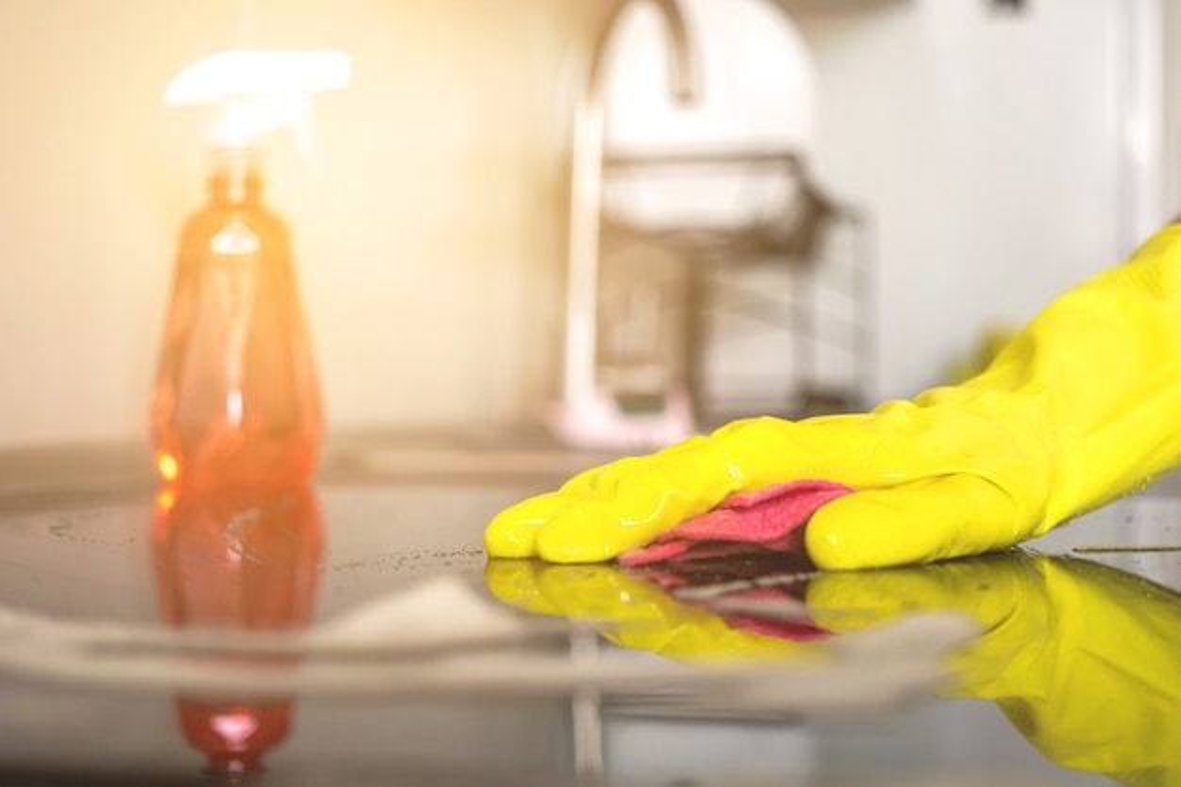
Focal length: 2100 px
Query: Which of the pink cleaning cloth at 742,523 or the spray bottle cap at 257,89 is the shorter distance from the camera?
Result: the pink cleaning cloth
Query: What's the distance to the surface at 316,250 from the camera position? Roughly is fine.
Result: 141 centimetres
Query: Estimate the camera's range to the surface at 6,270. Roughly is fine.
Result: 105 centimetres
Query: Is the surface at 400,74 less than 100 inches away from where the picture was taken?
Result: yep
